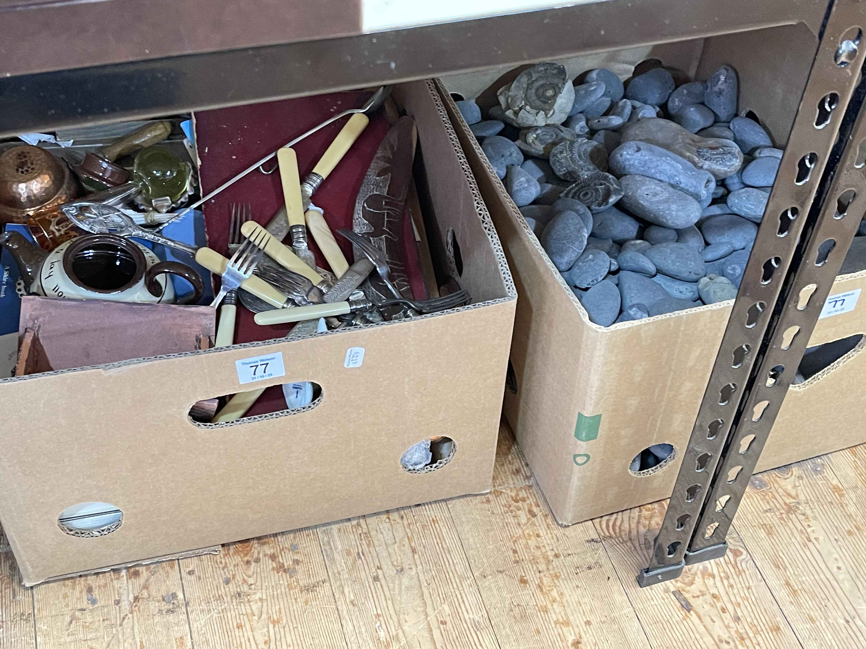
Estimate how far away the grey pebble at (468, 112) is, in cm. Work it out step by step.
Endpoints: (463, 100), (476, 123)
True size: about 3.6 cm
Size in pixels = sqrt((476 - 463)^2 + (123 - 100)^2) = 26 px
Focal length: about 820 px
Distance = focal length * true size / size in pixels = 820 * 3.6 / 26 = 113.5 cm
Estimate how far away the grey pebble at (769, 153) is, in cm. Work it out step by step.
Endpoints: (753, 152), (783, 153)
True size: about 3.9 cm
Size in pixels = sqrt((783 - 753)^2 + (153 - 152)^2) = 30 px
Distance = focal length * true size / size in pixels = 820 * 3.9 / 30 = 106.6 cm
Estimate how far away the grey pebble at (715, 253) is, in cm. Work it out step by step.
Endpoints: (702, 256), (732, 246)
True size: about 3.8 cm
Size in pixels = sqrt((732 - 702)^2 + (256 - 246)^2) = 32 px
Distance = focal length * true size / size in pixels = 820 * 3.8 / 32 = 97.4 cm
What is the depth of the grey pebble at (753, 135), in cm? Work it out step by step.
Endpoints: (736, 116), (748, 152)
True size: about 5.1 cm
Size in pixels = sqrt((748 - 736)^2 + (152 - 116)^2) = 38 px
Distance = focal length * true size / size in pixels = 820 * 5.1 / 38 = 110.1 cm
